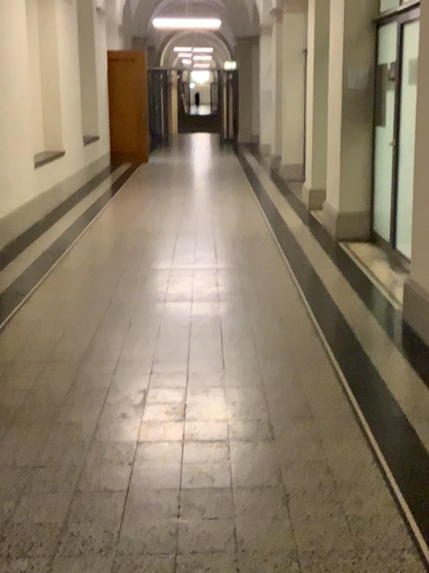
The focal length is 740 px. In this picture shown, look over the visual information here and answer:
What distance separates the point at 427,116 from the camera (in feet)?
13.4

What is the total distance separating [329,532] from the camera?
8.73ft

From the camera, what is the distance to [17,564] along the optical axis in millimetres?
2522

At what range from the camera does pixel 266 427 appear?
346 centimetres

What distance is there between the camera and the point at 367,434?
338 cm

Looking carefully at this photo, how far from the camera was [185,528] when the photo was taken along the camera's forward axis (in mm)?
2687

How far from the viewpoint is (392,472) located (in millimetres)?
3039

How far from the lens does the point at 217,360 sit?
14.0ft

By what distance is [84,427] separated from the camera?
346 cm

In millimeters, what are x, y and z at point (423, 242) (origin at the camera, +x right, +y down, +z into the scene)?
(1233, -262, 4352)

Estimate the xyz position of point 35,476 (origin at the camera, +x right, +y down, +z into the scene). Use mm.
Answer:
(-707, 747, 3046)
